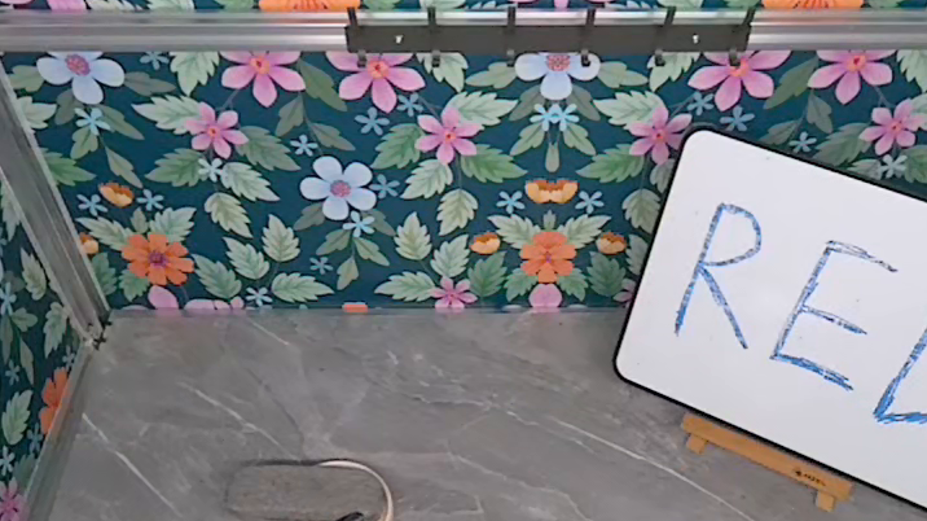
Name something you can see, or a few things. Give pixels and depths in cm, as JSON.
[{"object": "whiteboard with RED written", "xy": [910, 349], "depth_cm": 93.6}]
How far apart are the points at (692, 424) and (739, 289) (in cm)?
16.5
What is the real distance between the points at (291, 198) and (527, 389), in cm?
36.0
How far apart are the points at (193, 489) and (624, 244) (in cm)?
59.4
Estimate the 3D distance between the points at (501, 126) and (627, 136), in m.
0.143
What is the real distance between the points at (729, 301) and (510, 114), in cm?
31.6
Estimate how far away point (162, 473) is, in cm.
108.0
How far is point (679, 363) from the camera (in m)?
1.050
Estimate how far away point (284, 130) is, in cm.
105.5
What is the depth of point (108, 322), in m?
1.247
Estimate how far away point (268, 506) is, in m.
0.975
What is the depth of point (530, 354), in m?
1.196
